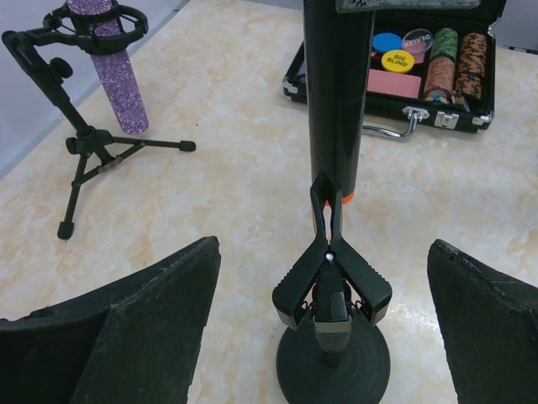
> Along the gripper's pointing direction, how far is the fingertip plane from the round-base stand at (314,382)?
0.7 centimeters
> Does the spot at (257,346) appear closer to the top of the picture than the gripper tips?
no
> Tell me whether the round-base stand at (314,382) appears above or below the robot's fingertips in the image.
below
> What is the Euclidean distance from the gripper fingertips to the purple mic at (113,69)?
39.7 centimeters
